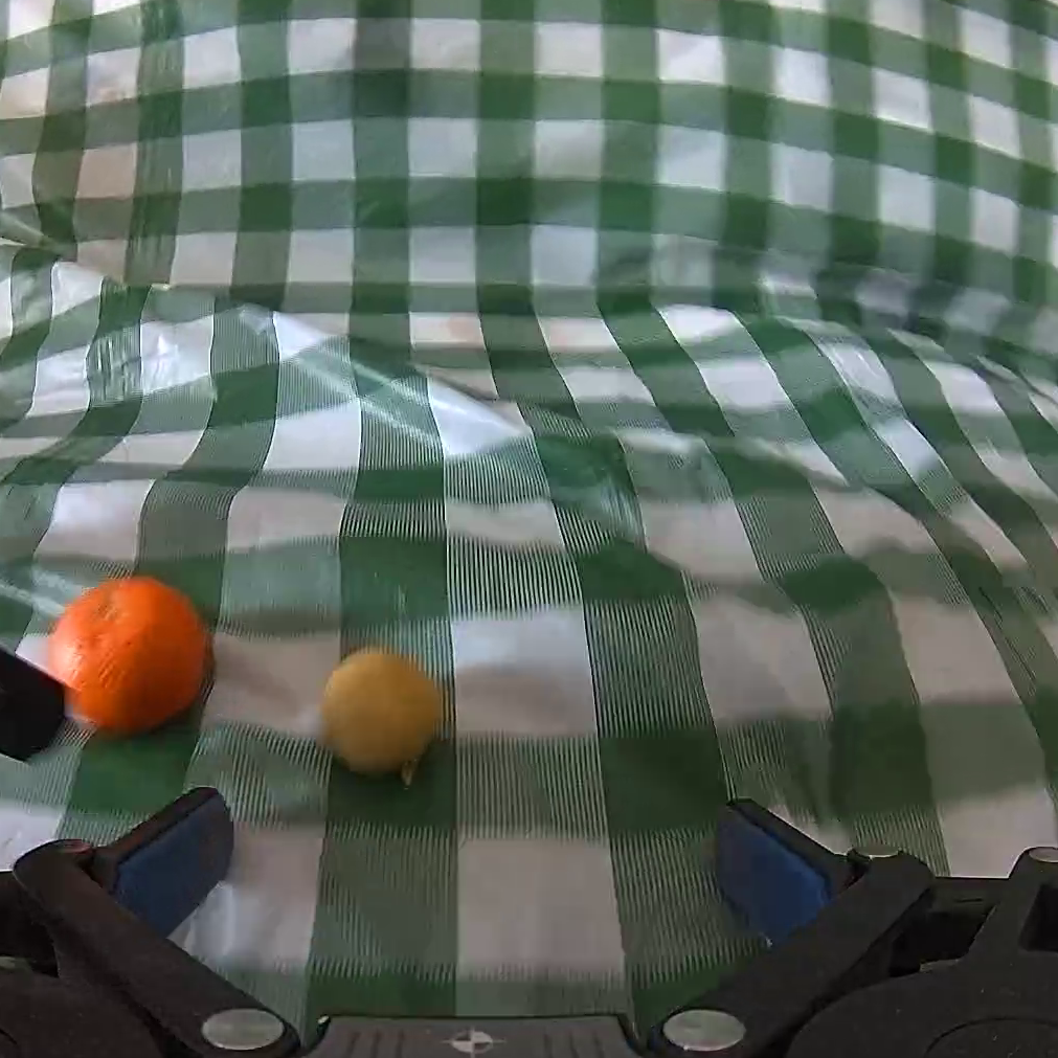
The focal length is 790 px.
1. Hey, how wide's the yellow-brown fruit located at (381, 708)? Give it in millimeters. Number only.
26
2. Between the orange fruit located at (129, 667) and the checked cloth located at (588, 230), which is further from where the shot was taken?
checked cloth
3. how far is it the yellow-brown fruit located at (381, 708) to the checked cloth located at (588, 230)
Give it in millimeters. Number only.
292
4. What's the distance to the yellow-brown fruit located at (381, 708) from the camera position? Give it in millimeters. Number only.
158
